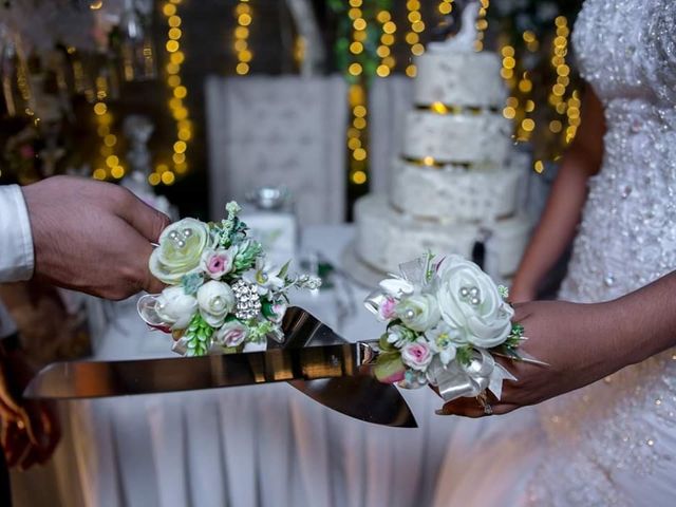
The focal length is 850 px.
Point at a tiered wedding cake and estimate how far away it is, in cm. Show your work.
Pixel: (450, 170)
Endpoints: (435, 252), (471, 45)
Apparent size = sqrt((471 - 435)**2 + (252 - 45)**2) = 210 px
Actual size ~ 43.5 cm
Distance = focal length * actual size / apparent size = 850 * 43.5 / 210 = 176.1 cm
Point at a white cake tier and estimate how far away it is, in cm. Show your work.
Pixel: (433, 236)
Endpoints: (357, 229), (524, 246)
Apparent size = sqrt((524 - 357)**2 + (246 - 229)**2) = 168 px
Actual size ~ 34.8 cm
Distance = focal length * actual size / apparent size = 850 * 34.8 / 168 = 176.1 cm
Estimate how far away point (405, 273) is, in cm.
90.6
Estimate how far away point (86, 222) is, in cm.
92.1
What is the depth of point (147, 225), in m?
0.97
